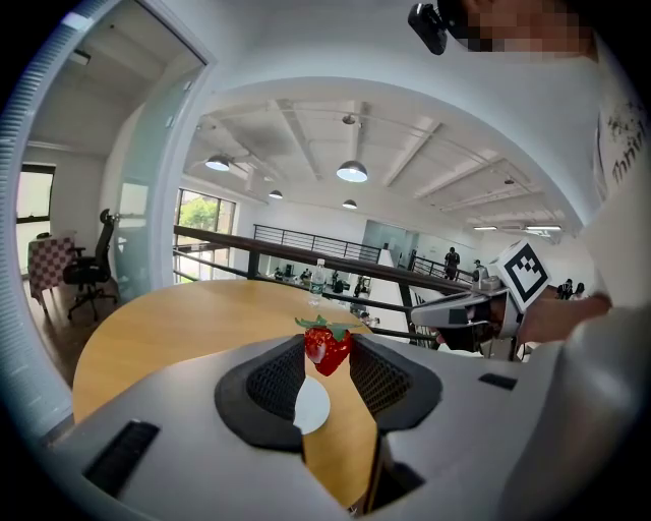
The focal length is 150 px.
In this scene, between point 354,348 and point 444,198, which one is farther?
point 444,198

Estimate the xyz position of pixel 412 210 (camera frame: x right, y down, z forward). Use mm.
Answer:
(3695, -2159, 5903)

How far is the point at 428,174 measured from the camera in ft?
13.159

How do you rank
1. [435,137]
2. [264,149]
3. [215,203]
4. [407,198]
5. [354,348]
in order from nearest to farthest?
[354,348] → [435,137] → [264,149] → [215,203] → [407,198]

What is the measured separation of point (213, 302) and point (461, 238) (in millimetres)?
8679

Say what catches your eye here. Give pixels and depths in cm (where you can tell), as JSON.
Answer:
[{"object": "white plate", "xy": [309, 407]}, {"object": "strawberry", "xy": [329, 346], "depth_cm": 9.2}, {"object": "table", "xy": [153, 326]}]

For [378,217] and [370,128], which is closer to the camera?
[370,128]

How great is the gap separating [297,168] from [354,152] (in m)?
2.408

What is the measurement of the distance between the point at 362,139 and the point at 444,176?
2832 millimetres

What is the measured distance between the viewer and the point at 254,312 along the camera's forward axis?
0.562 m

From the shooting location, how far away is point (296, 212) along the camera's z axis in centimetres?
639.8

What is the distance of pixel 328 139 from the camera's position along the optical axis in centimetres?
342.8

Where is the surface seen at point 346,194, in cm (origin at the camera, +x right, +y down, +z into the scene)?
(84.2, -273.6, 607.3)

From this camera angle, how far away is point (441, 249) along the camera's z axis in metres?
6.108

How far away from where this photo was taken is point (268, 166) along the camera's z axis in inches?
188.40

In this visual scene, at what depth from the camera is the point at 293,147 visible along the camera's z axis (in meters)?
3.774

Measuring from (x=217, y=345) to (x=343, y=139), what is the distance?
454.6cm

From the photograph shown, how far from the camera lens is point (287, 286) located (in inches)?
35.73
